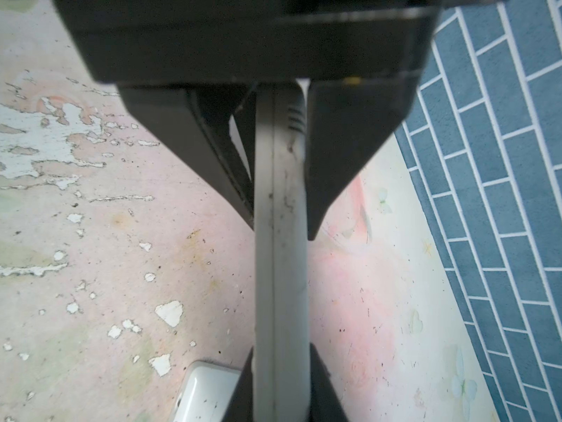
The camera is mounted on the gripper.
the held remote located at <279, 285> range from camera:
6.3 centimetres.
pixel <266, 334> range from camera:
6.1 centimetres.
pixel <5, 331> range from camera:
13.9 centimetres.
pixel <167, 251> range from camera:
19.8 centimetres.
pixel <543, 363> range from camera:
43.9 centimetres.
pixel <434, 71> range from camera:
41.6 centimetres.
